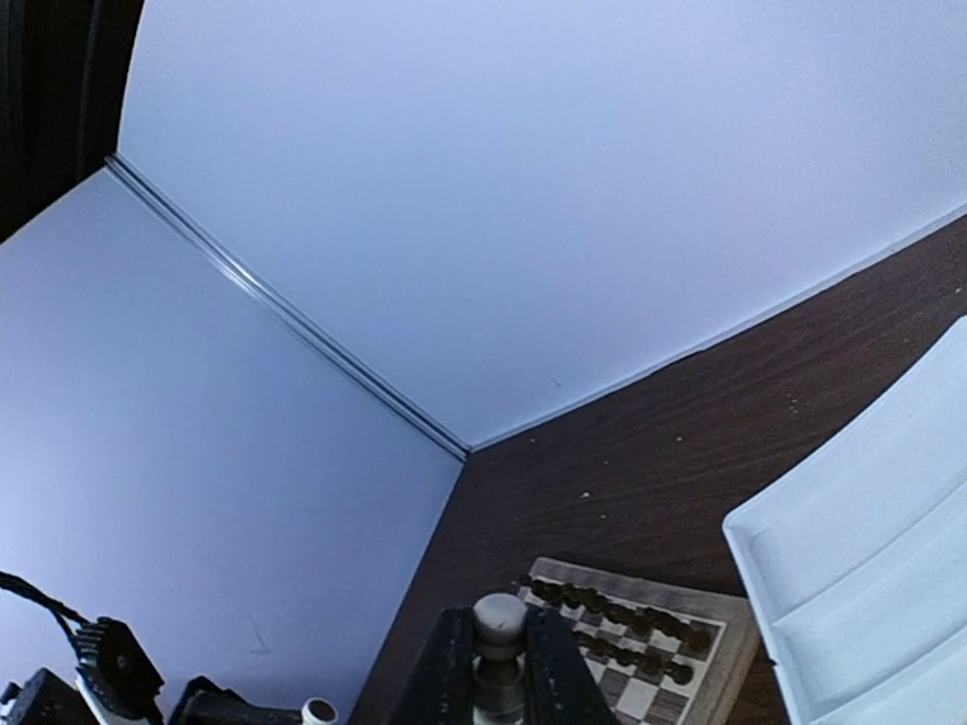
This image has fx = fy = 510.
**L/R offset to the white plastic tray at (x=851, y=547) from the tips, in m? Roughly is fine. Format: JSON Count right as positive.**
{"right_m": 0.26}

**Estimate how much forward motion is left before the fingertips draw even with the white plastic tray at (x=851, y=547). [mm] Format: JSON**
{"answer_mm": 153}

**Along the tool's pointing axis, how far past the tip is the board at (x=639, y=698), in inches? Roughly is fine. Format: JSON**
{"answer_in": 5}

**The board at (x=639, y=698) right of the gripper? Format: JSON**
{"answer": true}

